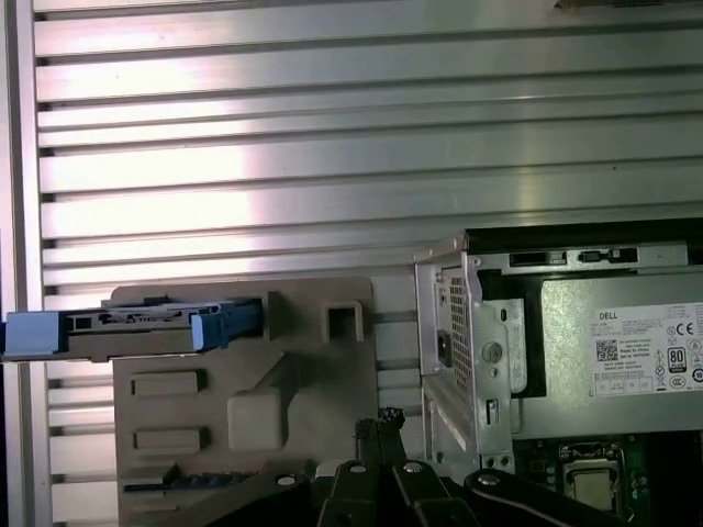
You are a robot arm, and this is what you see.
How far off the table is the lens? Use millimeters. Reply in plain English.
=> It's 366 millimetres up.
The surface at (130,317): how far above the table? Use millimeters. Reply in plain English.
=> It's 152 millimetres up.
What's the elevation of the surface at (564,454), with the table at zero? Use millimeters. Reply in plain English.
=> Its height is 18 millimetres.
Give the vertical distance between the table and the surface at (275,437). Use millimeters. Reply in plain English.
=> It's 145 millimetres up.
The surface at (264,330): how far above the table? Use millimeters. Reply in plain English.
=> It's 44 millimetres up.
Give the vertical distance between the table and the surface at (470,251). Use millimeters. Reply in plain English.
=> It's 167 millimetres up.
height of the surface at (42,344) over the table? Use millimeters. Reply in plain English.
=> Its height is 158 millimetres.
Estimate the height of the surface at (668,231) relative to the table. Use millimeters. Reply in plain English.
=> It's 168 millimetres up.
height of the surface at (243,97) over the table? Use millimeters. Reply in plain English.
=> Its height is 0 millimetres.
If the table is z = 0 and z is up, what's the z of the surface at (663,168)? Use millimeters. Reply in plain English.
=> Its height is 0 millimetres.
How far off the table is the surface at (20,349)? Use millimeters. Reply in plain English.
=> Its height is 159 millimetres.
